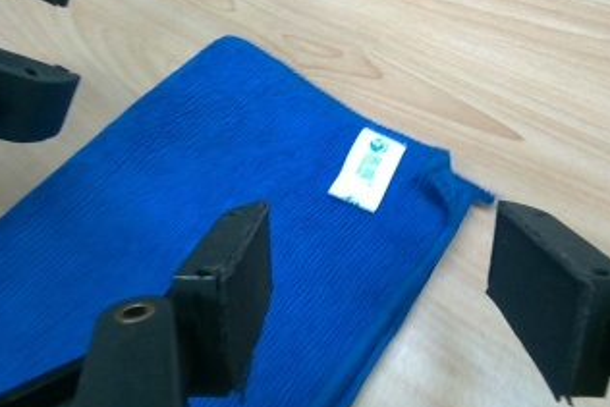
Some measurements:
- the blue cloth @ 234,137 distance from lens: 7.3 inches.
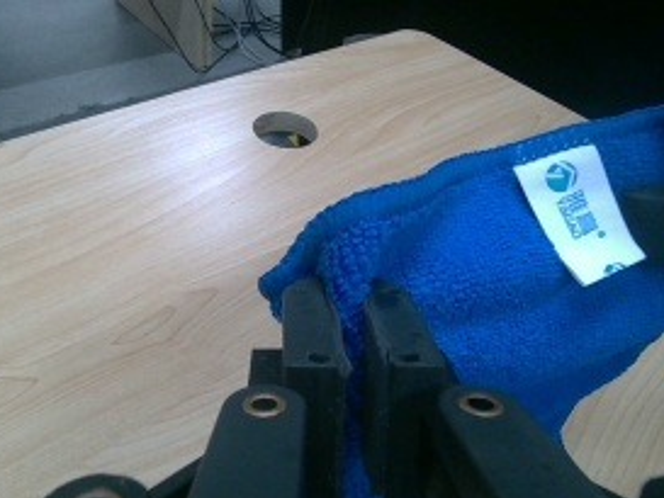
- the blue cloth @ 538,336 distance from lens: 4.8 inches.
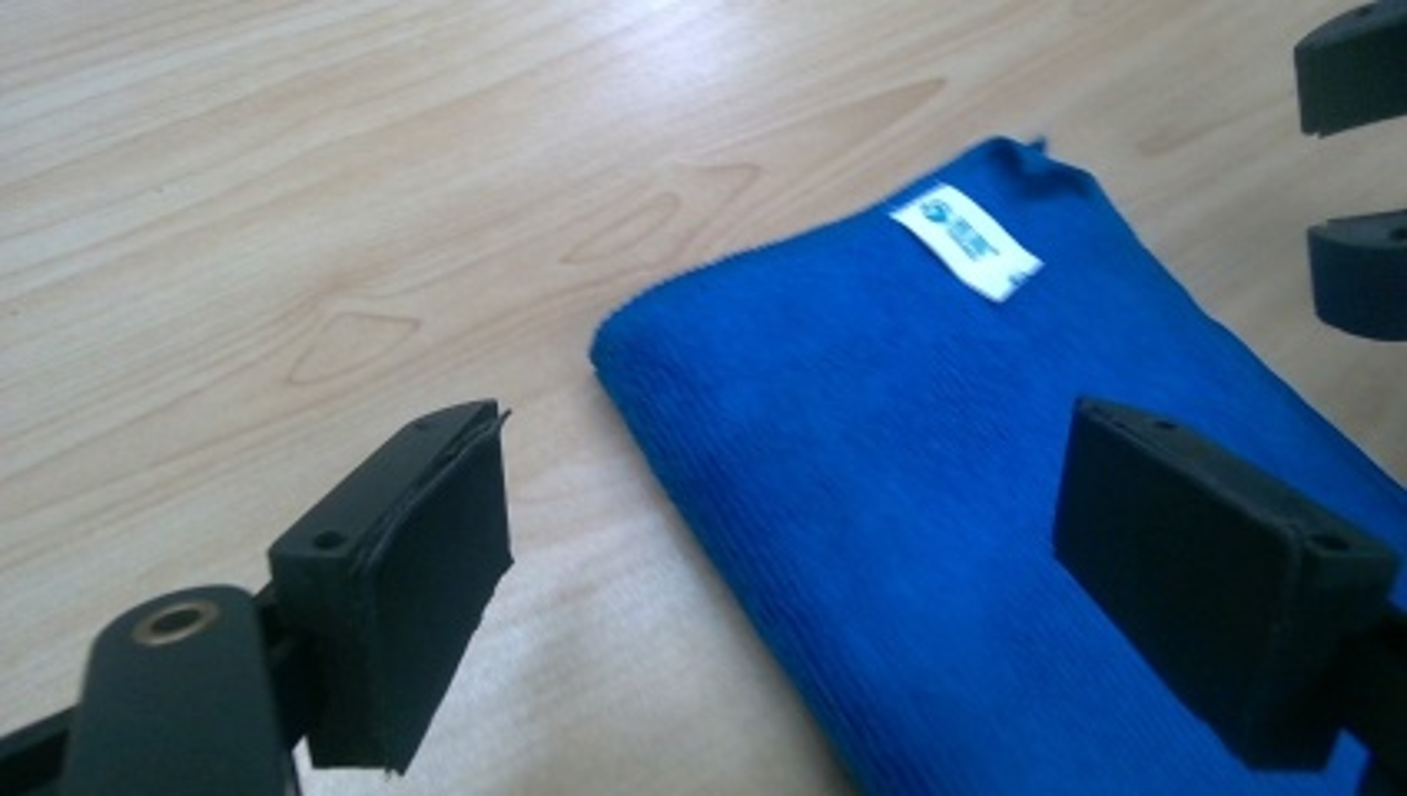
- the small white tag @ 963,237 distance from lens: 7.3 inches.
